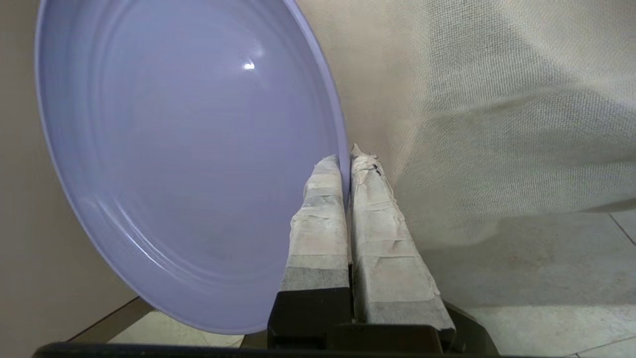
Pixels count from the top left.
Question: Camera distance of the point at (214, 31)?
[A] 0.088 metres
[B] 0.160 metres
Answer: B

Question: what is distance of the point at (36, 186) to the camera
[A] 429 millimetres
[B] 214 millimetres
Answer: B

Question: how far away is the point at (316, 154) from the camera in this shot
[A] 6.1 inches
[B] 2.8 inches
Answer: A

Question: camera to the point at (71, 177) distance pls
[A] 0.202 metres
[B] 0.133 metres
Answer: A

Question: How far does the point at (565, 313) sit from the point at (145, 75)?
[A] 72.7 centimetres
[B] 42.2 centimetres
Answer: A

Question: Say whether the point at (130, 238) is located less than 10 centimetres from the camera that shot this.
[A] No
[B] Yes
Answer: A

